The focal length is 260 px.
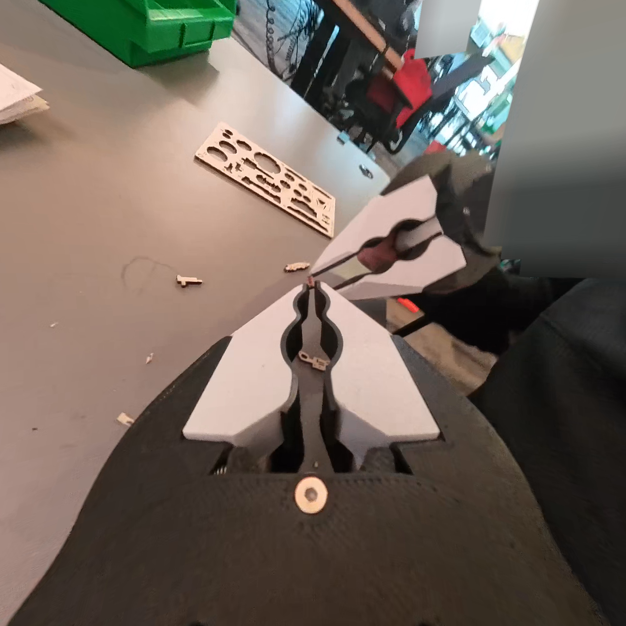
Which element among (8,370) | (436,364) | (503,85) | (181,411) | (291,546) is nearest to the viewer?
(291,546)

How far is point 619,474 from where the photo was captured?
0.405 feet

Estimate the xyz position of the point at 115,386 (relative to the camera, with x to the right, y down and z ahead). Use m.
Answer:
(-0.104, 0.039, 0.139)

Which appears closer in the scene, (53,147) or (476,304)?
(53,147)

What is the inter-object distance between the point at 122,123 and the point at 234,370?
0.27m

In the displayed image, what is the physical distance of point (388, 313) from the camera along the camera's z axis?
1564 millimetres

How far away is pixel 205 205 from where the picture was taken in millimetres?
236

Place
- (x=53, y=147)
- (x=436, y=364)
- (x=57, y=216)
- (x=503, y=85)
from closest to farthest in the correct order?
1. (x=57, y=216)
2. (x=53, y=147)
3. (x=436, y=364)
4. (x=503, y=85)

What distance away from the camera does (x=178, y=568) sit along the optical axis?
0.134 ft

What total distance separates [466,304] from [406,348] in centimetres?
28.6

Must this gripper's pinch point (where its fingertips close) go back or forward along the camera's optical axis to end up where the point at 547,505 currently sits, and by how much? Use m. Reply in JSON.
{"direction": "back", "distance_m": 0.020}

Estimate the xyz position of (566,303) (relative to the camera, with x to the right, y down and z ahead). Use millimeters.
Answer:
(211, -8, 219)

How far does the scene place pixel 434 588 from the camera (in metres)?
0.04

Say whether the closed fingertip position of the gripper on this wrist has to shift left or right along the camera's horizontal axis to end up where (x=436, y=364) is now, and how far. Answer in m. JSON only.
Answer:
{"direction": "right", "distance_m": 0.745}

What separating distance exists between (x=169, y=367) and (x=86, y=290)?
0.07m

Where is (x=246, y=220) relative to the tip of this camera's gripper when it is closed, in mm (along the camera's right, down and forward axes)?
(-65, -75, 104)

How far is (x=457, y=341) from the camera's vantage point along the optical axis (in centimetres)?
189.5

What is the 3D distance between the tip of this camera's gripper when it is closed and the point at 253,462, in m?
0.11

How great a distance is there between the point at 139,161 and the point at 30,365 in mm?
178

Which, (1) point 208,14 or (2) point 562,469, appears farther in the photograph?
(1) point 208,14

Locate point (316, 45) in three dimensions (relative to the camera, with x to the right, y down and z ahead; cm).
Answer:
(1.5, -127.6, 125.4)

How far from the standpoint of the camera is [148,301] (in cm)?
16.9

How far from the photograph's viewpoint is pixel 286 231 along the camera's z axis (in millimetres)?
282

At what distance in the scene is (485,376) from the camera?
1887mm

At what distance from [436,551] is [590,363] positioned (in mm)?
193

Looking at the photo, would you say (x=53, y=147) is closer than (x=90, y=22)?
Yes

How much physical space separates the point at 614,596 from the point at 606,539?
1.9cm
